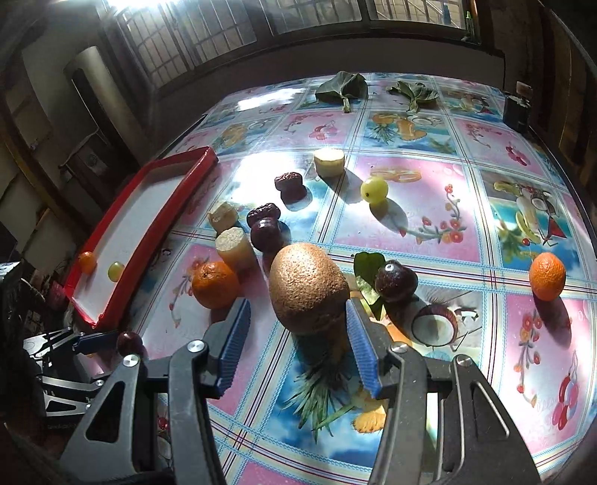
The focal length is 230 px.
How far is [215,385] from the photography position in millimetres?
62

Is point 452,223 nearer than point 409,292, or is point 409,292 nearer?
point 409,292

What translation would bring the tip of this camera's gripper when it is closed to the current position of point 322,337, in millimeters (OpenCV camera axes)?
(16, 23, 11)

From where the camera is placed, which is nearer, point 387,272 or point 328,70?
point 387,272

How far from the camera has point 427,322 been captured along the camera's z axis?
125mm

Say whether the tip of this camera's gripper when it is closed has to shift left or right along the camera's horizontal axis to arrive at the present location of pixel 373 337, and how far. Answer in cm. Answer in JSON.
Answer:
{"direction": "right", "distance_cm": 3.0}

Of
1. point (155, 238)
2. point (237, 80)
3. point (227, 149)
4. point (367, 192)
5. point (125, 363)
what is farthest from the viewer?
point (237, 80)

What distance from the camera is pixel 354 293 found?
0.154m

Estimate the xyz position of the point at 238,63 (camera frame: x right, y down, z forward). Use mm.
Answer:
(-371, -1172, 1090)

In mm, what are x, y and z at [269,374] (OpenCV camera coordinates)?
(-18, 84, 133)

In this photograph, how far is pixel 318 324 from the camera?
0.123 m

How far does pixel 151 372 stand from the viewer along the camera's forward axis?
0.203 ft

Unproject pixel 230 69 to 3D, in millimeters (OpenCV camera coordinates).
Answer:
(-431, -1157, 1134)

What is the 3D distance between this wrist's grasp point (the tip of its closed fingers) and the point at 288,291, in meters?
0.013

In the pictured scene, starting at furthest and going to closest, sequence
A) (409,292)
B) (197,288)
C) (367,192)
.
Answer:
(367,192), (197,288), (409,292)

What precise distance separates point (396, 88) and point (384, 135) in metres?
0.205

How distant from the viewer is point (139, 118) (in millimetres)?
1439

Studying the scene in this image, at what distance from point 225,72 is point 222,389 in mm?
1687

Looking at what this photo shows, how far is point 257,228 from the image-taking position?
0.600 feet

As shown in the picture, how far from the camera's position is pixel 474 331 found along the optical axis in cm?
10.9

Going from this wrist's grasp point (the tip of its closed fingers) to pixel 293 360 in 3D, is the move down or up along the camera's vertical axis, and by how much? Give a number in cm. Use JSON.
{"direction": "down", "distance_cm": 3.8}

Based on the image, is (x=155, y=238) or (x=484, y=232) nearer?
(x=484, y=232)

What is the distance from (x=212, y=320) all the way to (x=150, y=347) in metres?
0.075

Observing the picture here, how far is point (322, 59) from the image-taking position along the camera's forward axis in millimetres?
945

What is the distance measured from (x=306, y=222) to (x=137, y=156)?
2018 millimetres

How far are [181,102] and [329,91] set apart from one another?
159.1cm

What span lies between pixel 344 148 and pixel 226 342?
0.833ft
